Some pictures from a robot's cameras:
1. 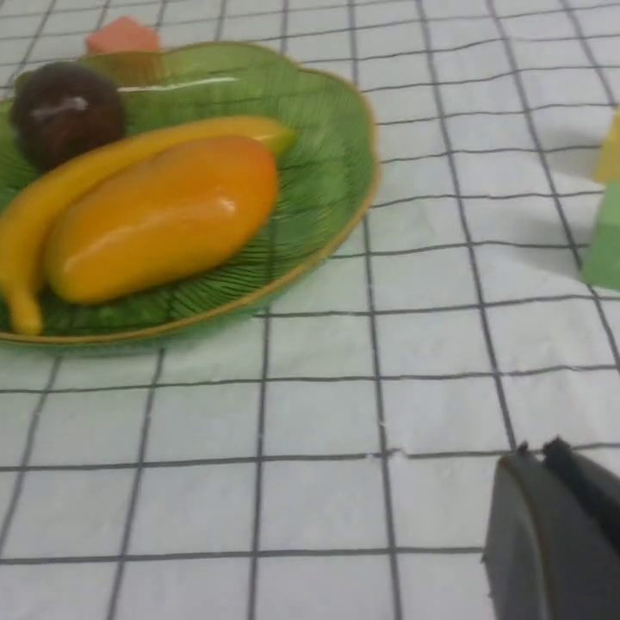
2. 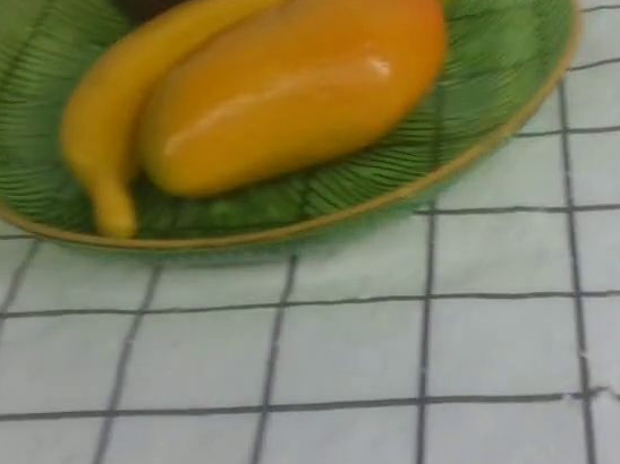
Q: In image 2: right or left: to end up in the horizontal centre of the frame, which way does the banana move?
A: right
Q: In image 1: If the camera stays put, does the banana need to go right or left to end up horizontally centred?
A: right
